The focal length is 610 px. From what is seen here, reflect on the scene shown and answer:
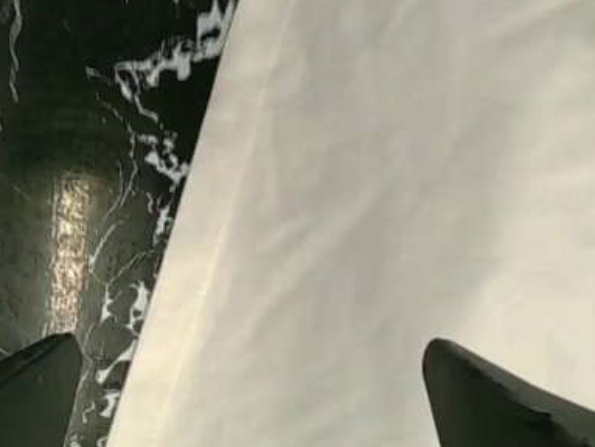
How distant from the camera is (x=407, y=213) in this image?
0.320m

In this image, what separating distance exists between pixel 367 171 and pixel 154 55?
0.118 m

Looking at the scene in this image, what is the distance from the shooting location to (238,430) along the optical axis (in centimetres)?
32.3

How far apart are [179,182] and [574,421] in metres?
0.233

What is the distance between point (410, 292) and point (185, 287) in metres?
0.120

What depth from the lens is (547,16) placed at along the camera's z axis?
1.037 ft

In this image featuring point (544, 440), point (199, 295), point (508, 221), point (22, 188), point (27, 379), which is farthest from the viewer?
point (508, 221)

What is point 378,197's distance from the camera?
0.316 metres

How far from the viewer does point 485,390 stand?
0.112 metres

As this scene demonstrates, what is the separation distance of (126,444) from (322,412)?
0.108 meters

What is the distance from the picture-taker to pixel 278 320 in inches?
12.49

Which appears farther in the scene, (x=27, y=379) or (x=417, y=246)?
(x=417, y=246)

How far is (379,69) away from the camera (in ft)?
1.003

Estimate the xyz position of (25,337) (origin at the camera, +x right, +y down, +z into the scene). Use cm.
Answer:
(-13.8, 5.8, 29.5)

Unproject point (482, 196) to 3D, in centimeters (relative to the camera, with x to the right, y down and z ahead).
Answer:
(9.6, -1.4, 32.6)

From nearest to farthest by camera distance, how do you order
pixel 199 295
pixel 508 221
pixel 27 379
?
pixel 27 379, pixel 199 295, pixel 508 221

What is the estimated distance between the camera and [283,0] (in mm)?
292

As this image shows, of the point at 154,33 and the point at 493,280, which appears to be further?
the point at 493,280

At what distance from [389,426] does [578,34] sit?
0.228 meters

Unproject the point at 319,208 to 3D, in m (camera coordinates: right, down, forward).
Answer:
(0.011, -0.007, 0.311)

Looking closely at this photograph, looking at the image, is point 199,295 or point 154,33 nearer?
point 154,33

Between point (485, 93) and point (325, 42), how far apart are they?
86 millimetres

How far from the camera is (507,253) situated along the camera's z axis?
0.334 m
